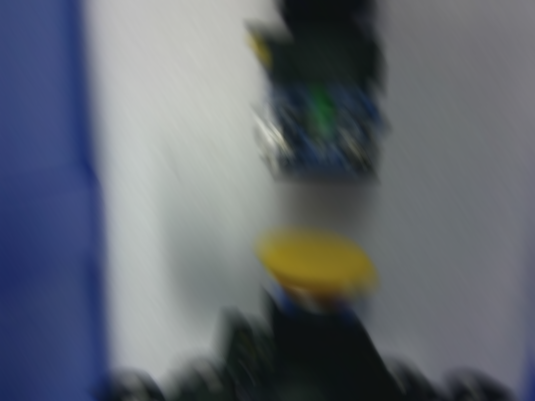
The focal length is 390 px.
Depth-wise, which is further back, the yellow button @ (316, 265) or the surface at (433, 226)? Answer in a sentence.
When the yellow button @ (316, 265) and the surface at (433, 226) are compared by camera distance, the farther is the surface at (433, 226).
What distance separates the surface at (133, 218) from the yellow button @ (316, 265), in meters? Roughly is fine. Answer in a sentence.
From the surface at (133, 218) to the yellow button @ (316, 265) it is 0.08 m.
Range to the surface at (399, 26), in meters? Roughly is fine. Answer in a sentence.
From the lens, the surface at (399, 26) is about 0.14 m away.
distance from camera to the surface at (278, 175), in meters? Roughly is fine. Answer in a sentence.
The photo places the surface at (278, 175) at a depth of 0.15 m.
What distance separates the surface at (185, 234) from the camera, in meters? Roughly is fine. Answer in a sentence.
From where the picture was taken, the surface at (185, 234) is about 0.16 m away.
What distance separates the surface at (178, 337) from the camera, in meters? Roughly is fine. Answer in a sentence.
From the viewpoint of this photo, the surface at (178, 337) is 0.17 m away.
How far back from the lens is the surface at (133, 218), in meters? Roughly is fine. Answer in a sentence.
The photo places the surface at (133, 218) at a depth of 0.16 m.
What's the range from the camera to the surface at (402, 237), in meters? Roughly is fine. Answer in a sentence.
From the look of it, the surface at (402, 237) is 0.15 m from the camera.
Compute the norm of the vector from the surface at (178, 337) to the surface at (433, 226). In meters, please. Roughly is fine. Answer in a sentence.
The real-world distance between the surface at (178, 337) and the surface at (433, 226) is approximately 0.12 m.
